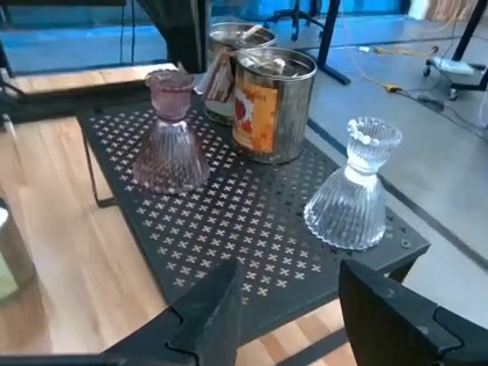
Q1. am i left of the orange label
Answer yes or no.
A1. No

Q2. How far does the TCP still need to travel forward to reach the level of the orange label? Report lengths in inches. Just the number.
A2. 9.9

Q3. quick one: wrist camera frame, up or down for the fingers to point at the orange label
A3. up

